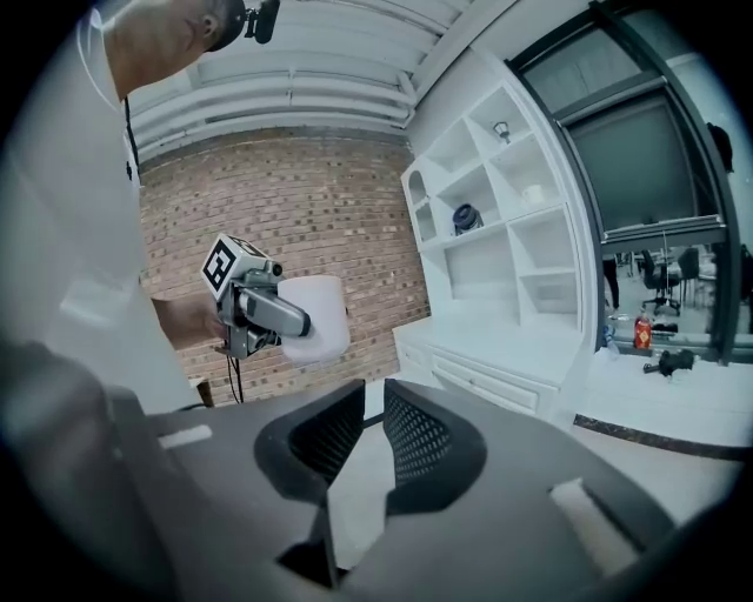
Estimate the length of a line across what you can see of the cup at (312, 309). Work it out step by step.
True size: about 8.5 cm
Edge pixels: (310, 275), (317, 361)
Size in pixels = sqrt((317 - 310)^2 + (361 - 275)^2) = 86 px
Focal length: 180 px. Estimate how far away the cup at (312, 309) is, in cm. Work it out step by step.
Depth = focal length * true size / size in pixels = 180 * 8.5 / 86 = 17.8 cm
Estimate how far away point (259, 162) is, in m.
1.00
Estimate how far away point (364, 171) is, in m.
1.31
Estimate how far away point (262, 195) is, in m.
1.02
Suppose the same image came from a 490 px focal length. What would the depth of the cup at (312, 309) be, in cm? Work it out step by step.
Depth = focal length * true size / size in pixels = 490 * 8.5 / 86 = 48.4 cm
